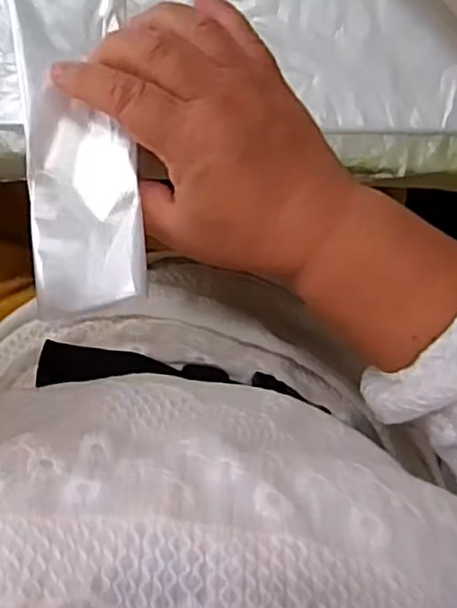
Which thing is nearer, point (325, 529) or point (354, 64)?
point (325, 529)

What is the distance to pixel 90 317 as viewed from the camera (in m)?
0.404

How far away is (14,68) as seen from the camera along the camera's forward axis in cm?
34.5

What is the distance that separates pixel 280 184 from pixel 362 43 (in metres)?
0.123

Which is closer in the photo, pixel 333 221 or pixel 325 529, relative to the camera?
pixel 325 529

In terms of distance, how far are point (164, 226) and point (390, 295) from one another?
11.6 centimetres

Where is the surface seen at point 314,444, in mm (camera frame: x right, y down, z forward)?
(42, 69, 316)

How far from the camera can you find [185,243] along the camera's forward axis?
0.331 meters

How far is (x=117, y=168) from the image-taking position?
1.110ft

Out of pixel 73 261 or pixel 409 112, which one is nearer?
pixel 73 261

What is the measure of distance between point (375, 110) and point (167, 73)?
0.438 ft

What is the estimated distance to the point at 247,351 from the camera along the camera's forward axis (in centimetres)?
39.8

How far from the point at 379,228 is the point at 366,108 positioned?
0.335 ft

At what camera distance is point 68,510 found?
0.762 ft

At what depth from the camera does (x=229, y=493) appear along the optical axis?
0.793ft

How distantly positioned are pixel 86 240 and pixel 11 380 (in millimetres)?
104

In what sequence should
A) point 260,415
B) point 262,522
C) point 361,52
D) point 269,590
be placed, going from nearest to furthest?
point 269,590 < point 262,522 < point 260,415 < point 361,52

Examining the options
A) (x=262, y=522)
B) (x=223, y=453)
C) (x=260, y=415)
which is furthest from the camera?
(x=260, y=415)

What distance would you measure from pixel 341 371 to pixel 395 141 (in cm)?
14.5

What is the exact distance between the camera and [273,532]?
0.746 ft

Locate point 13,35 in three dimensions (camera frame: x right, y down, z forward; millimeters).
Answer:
(-113, -141, 341)

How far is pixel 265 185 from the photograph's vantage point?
1.027 ft

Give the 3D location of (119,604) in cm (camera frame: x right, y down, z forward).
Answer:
(-3.6, 10.0, 20.8)
